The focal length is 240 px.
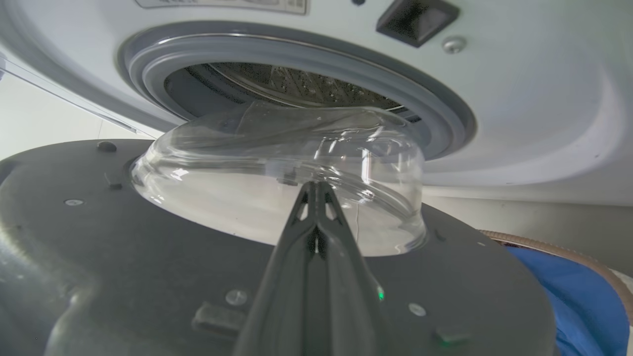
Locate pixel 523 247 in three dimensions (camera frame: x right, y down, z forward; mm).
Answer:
(307, 106, 348)

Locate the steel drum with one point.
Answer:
(296, 81)

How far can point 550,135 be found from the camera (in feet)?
0.489

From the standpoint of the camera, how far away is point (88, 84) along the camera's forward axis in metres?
0.227

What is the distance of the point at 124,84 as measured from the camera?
216mm

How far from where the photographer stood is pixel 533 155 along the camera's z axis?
18.7 cm

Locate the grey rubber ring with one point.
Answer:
[296, 54]

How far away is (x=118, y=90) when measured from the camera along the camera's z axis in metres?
0.235

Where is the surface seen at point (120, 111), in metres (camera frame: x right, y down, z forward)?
(-0.228, -0.075, 0.282)

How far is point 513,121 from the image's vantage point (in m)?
0.145

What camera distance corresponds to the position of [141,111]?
29.8 cm

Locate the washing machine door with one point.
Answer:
(148, 257)

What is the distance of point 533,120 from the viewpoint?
13.8 cm
